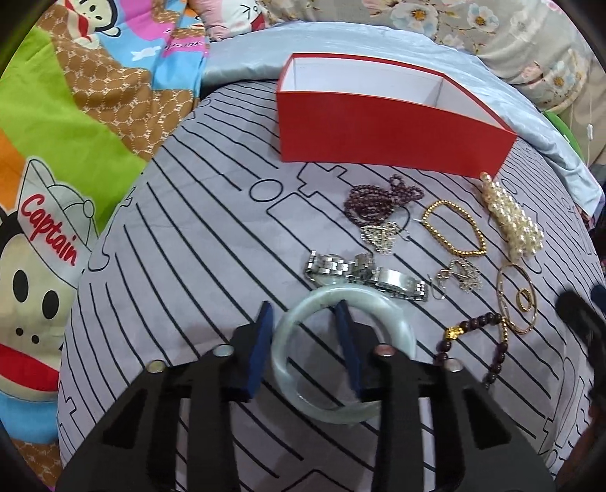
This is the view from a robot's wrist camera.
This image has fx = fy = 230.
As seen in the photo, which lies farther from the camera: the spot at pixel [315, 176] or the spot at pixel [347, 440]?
spot at pixel [315, 176]

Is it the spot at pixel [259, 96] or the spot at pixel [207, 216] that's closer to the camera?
spot at pixel [207, 216]

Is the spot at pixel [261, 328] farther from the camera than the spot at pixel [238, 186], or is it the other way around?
spot at pixel [238, 186]

